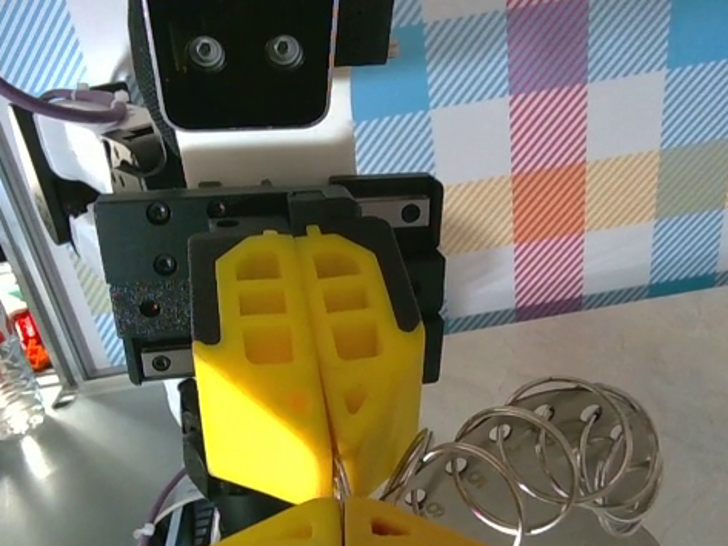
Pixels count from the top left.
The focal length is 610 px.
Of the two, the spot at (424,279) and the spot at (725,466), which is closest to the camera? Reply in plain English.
the spot at (424,279)
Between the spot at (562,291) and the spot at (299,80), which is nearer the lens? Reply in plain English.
The spot at (299,80) is nearer.
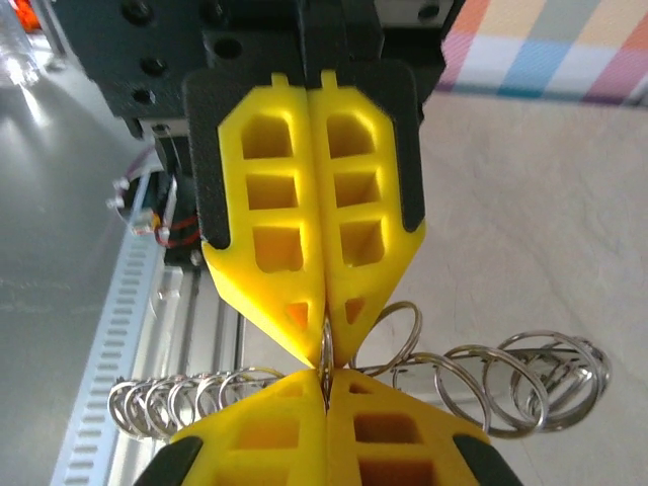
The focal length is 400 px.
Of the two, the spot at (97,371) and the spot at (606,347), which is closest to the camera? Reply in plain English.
the spot at (97,371)
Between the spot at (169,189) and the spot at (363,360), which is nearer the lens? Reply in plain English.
The spot at (363,360) is nearer.
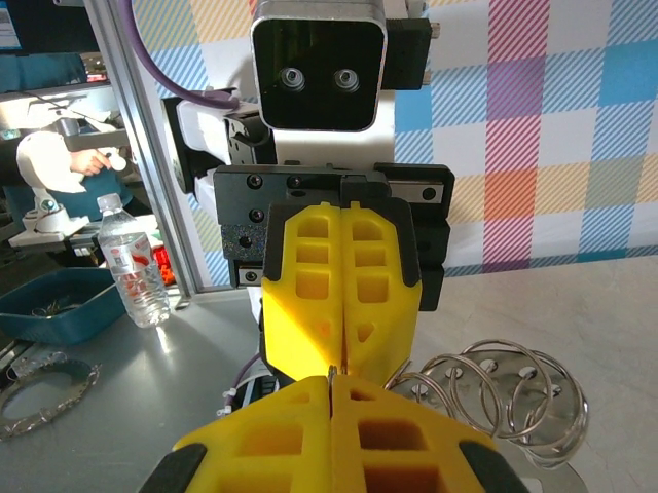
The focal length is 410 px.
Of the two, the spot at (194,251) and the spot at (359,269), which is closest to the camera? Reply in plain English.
the spot at (359,269)
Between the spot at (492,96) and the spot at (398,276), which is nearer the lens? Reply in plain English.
The spot at (398,276) is nearer.
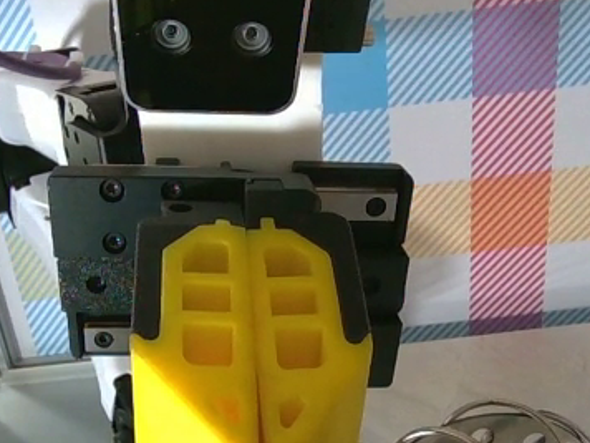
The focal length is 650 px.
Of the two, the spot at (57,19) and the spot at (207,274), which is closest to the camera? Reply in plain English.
the spot at (207,274)
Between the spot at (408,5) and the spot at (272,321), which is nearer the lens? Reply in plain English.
The spot at (272,321) is nearer.
